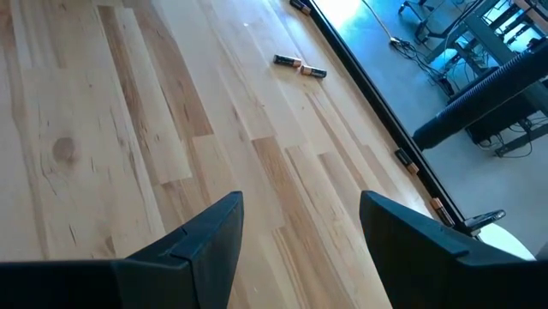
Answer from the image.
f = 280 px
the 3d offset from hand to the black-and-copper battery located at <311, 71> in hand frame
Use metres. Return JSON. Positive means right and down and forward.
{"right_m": 0.044, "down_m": -0.020, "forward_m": 0.410}

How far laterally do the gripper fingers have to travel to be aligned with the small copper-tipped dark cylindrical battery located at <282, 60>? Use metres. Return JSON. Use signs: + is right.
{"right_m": -0.005}

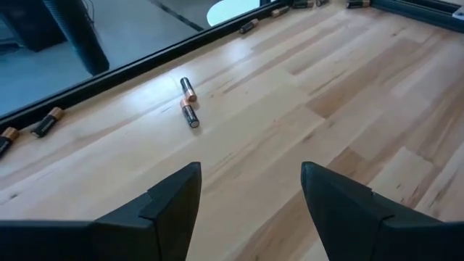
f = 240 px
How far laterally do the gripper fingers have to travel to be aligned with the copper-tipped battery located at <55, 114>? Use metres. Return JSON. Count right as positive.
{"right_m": -0.266}

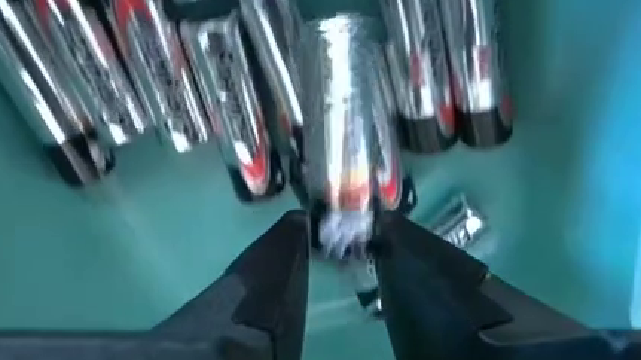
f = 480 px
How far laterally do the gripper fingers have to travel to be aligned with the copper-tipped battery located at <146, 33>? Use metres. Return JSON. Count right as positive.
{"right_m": -0.044}

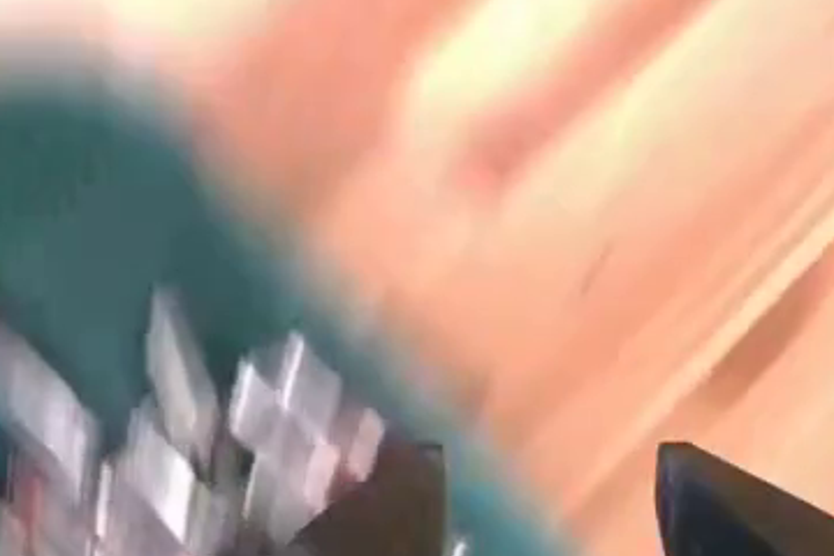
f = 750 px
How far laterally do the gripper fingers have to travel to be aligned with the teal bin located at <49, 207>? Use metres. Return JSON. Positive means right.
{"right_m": -0.122}

